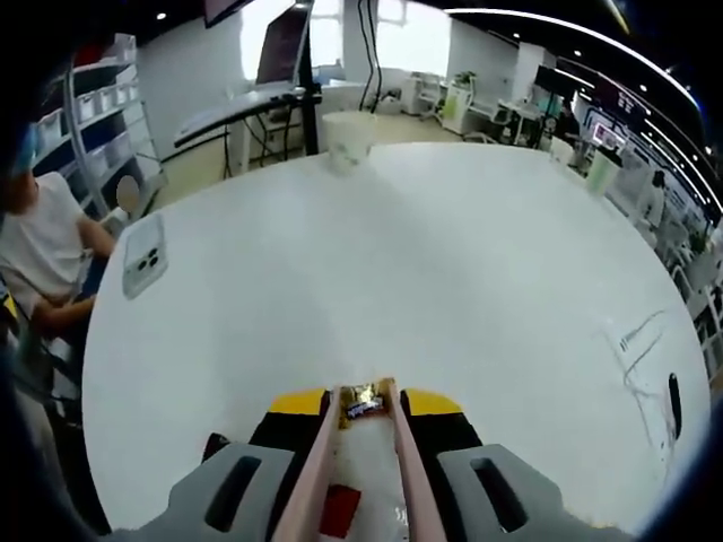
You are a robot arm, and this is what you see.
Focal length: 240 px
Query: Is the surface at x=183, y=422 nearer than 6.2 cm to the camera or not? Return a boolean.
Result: False
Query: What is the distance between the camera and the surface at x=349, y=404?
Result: Looks like 12.7 cm.
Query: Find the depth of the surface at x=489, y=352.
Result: I'd estimate 15.5 cm.
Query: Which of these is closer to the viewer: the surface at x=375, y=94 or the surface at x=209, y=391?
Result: Going with the surface at x=209, y=391.
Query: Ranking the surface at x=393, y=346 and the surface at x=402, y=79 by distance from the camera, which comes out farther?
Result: Probably the surface at x=402, y=79.
